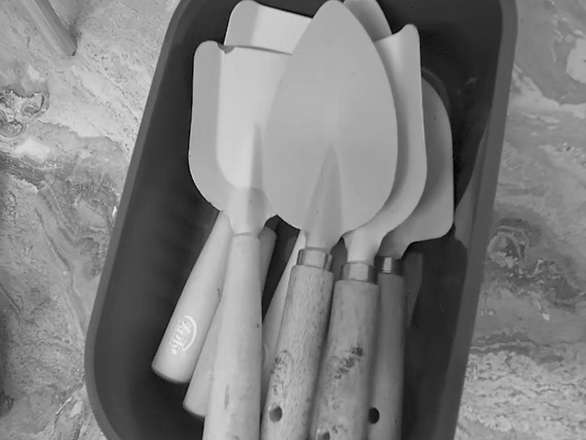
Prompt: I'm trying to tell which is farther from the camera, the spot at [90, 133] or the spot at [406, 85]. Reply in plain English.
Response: That's the spot at [90, 133].

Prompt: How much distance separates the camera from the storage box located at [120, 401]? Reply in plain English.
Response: Close to 0.186 m.

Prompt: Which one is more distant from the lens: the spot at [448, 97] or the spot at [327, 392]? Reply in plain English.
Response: The spot at [448, 97] is further.

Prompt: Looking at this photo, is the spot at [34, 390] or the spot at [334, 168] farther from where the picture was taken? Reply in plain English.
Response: That's the spot at [34, 390].

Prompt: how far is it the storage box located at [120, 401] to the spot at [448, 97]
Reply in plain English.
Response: That's roughly 0.228 m.

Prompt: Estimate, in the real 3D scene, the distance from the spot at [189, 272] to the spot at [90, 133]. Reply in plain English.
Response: 0.140 m or so.

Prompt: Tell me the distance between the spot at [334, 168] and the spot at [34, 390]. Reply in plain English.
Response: I'd say 0.244 m.

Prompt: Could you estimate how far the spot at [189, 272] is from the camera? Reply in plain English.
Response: I'd say 0.244 m.

